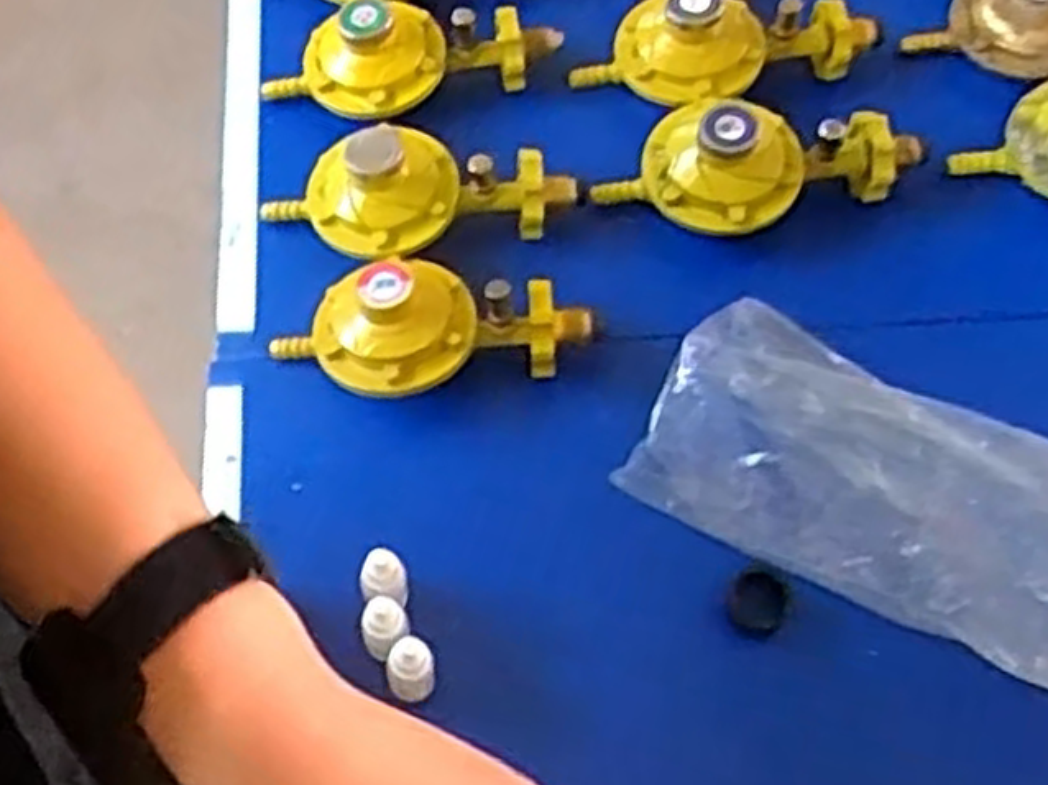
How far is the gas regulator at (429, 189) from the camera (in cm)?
65.0
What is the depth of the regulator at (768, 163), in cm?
64.8
